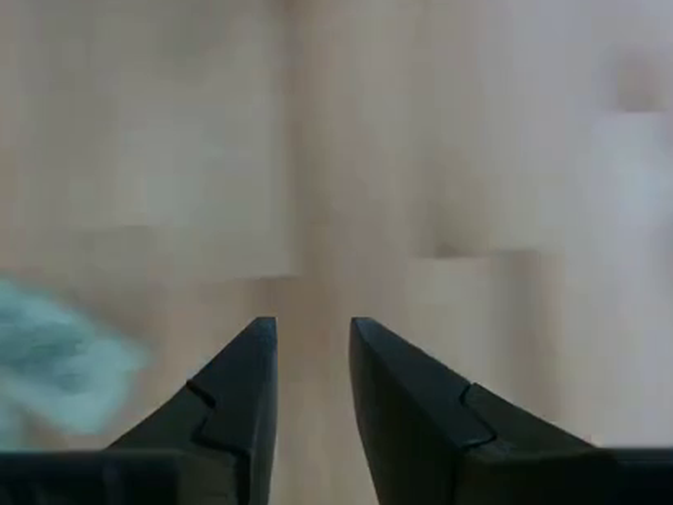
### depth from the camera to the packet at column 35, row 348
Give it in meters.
0.150 m.

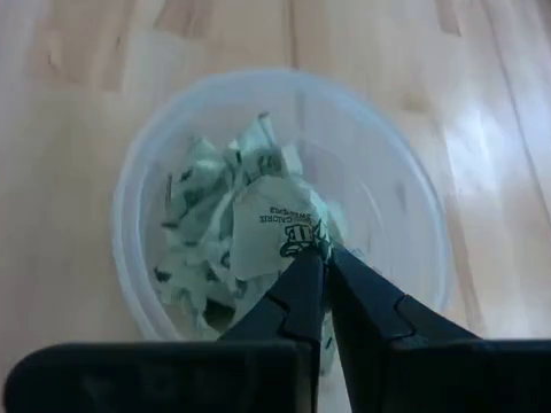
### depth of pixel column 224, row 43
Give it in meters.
0.231 m.

